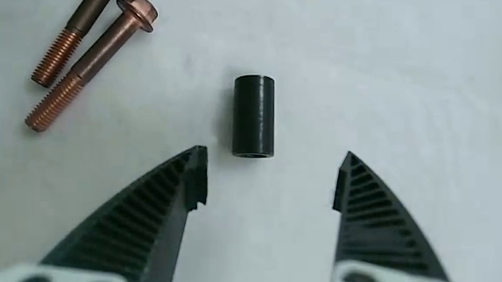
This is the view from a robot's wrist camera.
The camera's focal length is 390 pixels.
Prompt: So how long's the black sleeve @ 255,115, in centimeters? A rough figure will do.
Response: 3cm or so.

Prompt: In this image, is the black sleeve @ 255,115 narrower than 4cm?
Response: yes

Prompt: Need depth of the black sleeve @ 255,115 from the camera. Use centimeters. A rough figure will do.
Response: Close to 16cm.

